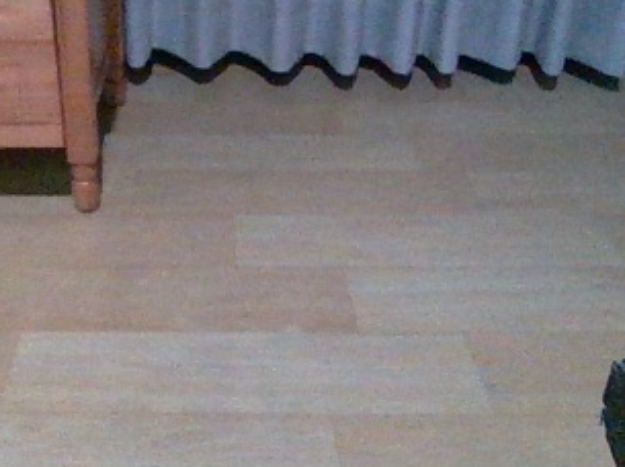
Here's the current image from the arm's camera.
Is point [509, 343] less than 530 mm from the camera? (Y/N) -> N
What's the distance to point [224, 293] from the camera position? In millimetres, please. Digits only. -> 1003
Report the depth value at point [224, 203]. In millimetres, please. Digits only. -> 1176
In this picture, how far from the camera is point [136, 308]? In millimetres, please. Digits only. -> 965
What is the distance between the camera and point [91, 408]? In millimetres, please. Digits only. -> 824
